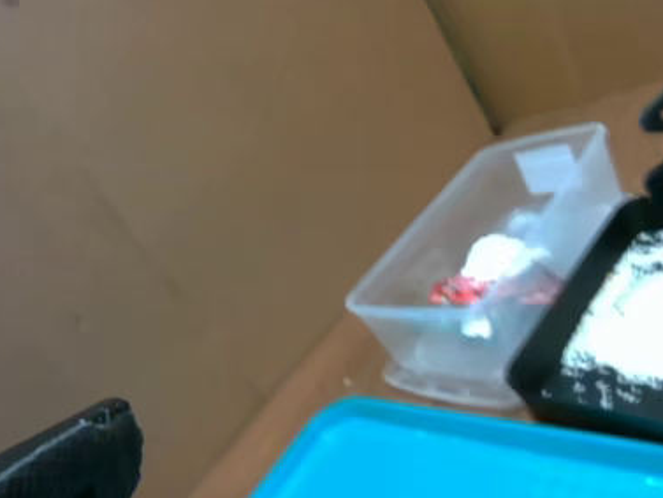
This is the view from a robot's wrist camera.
Between pixel column 280, row 454 and pixel column 415, row 196, the more distant from the lens is pixel column 415, row 196.
From where the picture was taken, pixel column 507, row 331 is about 48 cm away.
Comparing how far pixel column 438, row 310 and pixel column 625, row 247 are from the camera, the nearer is pixel column 438, row 310.
A string stretched from pixel column 507, row 331 to pixel column 539, row 92 would measure 69 cm.
The scene depth at pixel column 539, row 92 is 102 cm.
The direct distance between pixel column 625, row 247 and pixel column 438, row 310 works out to 24 cm.
The depth of pixel column 331, row 326 is 82 cm.
